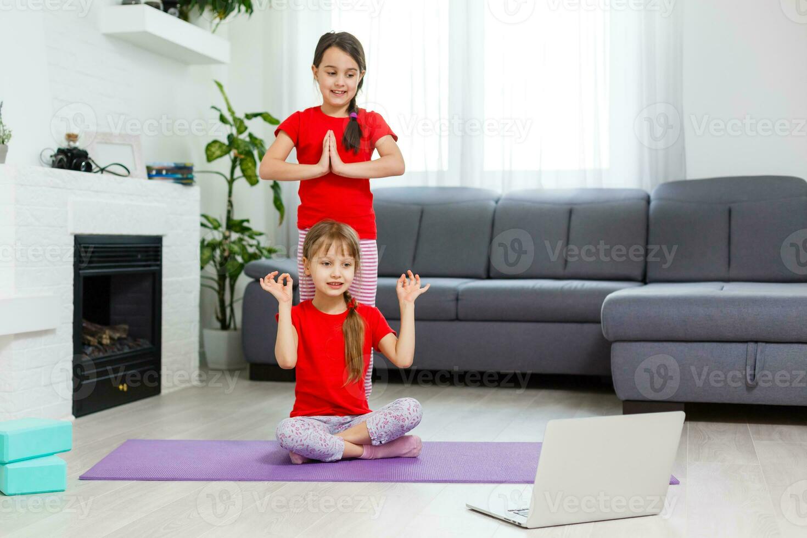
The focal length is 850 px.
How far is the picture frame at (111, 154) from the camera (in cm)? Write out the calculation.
Opposite edges: (85, 147), (141, 147)
Actual size ≈ 23.8 cm
Size in pixels = 141 − 85 = 56 px
Distance from the camera = focal length × actual size ÷ size in pixels = 850 × 23.8 ÷ 56 = 361.2 cm
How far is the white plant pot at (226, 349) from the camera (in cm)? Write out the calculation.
Opposite edges: (203, 350), (242, 350)
Actual size ≈ 19.8 cm
Size in pixels = 242 − 203 = 39 px
Distance from the camera = focal length × actual size ÷ size in pixels = 850 × 19.8 ÷ 39 = 431.5 cm
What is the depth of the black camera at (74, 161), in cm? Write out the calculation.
Opposite edges: (51, 158), (92, 163)
Actual size ≈ 15.6 cm
Size in pixels = √((92 − 51)² + (163 − 158)²) = 41 px
Distance from the camera = focal length × actual size ÷ size in pixels = 850 × 15.6 ÷ 41 = 323.4 cm
